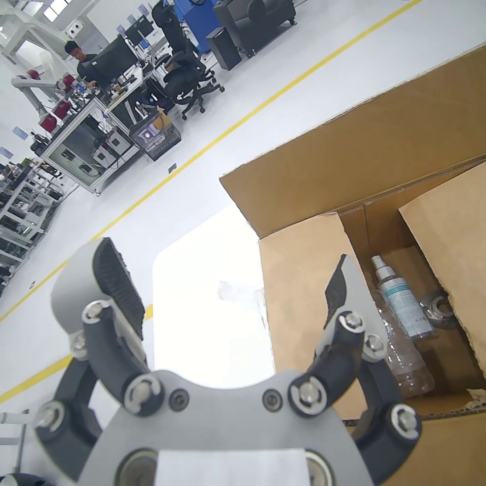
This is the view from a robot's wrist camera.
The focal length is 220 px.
Prompt: Width of the plastic bottle seen at (x=399, y=297) greater than 3 inches? (yes/no)
Response: no

Prompt: I need the length of the plastic bottle seen at (x=399, y=297).
Response: In real life, the plastic bottle seen at (x=399, y=297) is about 5.5 inches long.

Prompt: The box seen at (x=415, y=149) or the plastic bottle seen at (x=399, y=297): which one is farther away from the camera?
Response: Between the box seen at (x=415, y=149) and the plastic bottle seen at (x=399, y=297), the object deeper in the scene is the plastic bottle.

